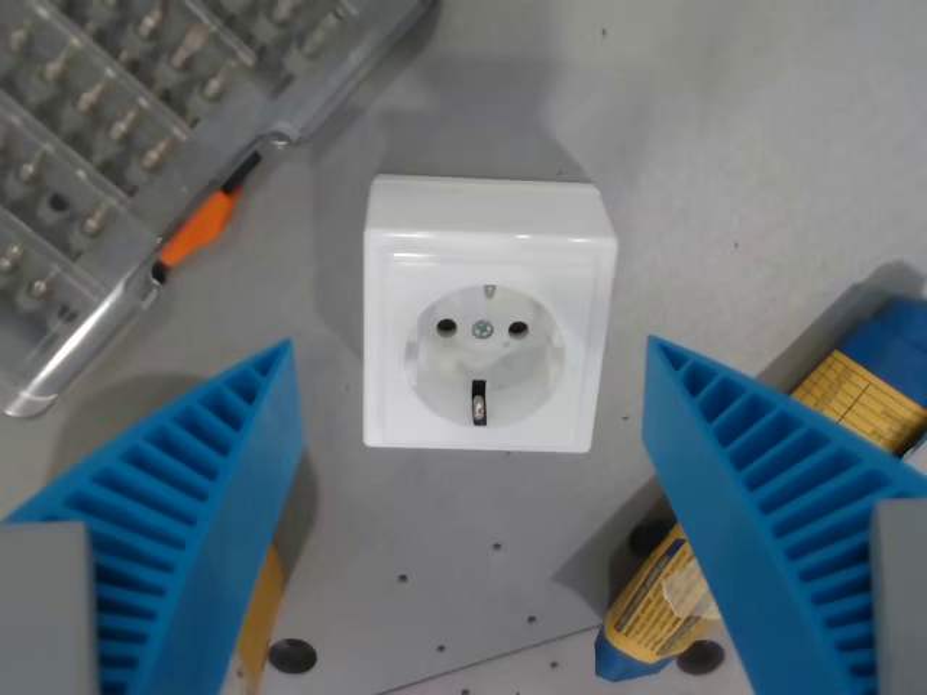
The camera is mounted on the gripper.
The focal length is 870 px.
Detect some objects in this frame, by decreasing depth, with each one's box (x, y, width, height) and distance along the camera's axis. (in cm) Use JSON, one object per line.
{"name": "yellow object", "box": [604, 524, 113, 139], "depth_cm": 28.6}
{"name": "yellow object", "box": [236, 547, 48, 136], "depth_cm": 28.4}
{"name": "yellow object", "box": [792, 350, 135, 105], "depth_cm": 26.3}
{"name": "blue and yellow bottle", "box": [595, 298, 332, 384], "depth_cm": 25.6}
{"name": "white power socket", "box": [364, 177, 253, 275], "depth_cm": 22.7}
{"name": "clear plastic organizer case", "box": [0, 0, 435, 416], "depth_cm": 22.1}

